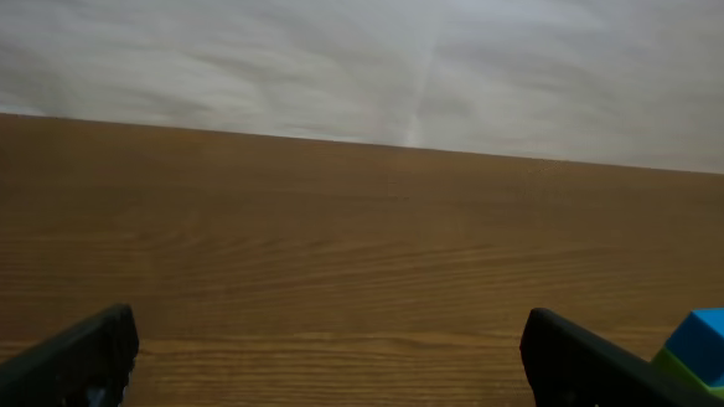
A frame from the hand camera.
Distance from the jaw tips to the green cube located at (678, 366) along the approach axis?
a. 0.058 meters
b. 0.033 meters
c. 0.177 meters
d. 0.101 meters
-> d.
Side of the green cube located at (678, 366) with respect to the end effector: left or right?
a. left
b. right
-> b.
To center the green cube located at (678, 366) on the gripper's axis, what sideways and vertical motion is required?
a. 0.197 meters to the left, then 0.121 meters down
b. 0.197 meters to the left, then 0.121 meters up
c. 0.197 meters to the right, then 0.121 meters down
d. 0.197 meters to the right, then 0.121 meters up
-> c.
